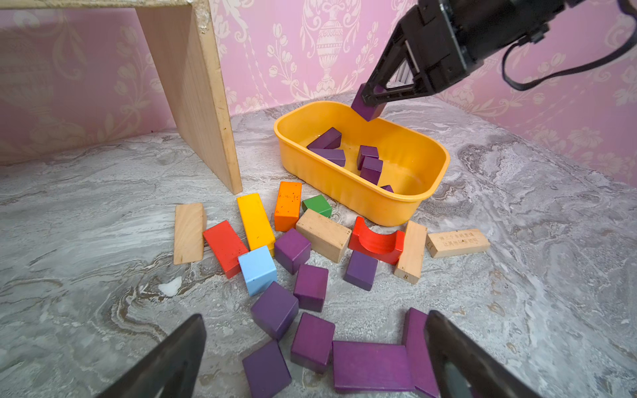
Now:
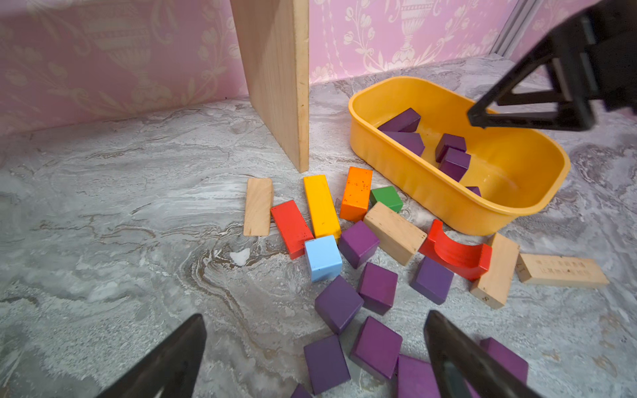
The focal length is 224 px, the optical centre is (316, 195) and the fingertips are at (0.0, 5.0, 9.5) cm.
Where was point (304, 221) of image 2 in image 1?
[239, 239]
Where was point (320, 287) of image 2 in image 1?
[258, 299]
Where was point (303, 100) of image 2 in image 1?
[224, 124]
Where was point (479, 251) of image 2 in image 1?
[395, 236]
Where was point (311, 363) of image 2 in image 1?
[250, 375]
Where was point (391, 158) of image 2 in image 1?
[316, 170]
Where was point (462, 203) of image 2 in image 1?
[377, 199]
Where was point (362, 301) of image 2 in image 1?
[297, 300]
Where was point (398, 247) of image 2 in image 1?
[328, 245]
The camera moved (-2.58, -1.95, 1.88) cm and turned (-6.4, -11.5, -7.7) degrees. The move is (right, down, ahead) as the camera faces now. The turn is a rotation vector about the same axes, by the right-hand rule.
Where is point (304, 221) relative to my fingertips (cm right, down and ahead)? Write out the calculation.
Same point in image 1: (239, 239)
Lens distortion: small
Without the rotation = (239, 239) rotated by (6.4, 11.5, 7.7) degrees = (284, 205)
Parallax in x = 284 − 304 = -20 px
Pixels from centre = 284 − 316 = -32 px
Depth = (focal length × move right − pixels from centre × move ahead) ÷ parallax = (224 × (-2.58) − (-32) × 1.88) ÷ (-20) = (-577.92 − (-60.16)) ÷ (-20) = -517.76 ÷ (-20) = 25.9 cm
Right of the camera ≈ -1.4 cm
Down from the camera ≈ 2.8 cm
From the fingertips = (right, down, depth) − fingertips = (-1.4, 2.8, 25.9) − (0.0, 5.0, 9.5) = (-1.4, -2.2, 16.4) cm
Between the fingers? no
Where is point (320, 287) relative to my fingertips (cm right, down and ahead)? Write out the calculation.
Same point in image 1: (258, 299)
Lens distortion: small
Without the rotation = (258, 299) rotated by (6.4, 11.5, 7.7) degrees = (295, 262)
Parallax in x = 295 − 320 = -25 px
Pixels from centre = 295 − 316 = -21 px
Depth = (focal length × move right − pixels from centre × move ahead) ÷ parallax = (224 × (-2.58) − (-21) × 1.88) ÷ (-25) = (-577.92 − (-39.48)) ÷ (-25) = -538.44 ÷ (-25) = 21.5 cm
Right of the camera ≈ 0.4 cm
Down from the camera ≈ 8.3 cm
From the fingertips = (right, down, depth) − fingertips = (0.4, 8.3, 21.5) − (0.0, 5.0, 9.5) = (0.4, 3.3, 12.0) cm
Between the fingers? no
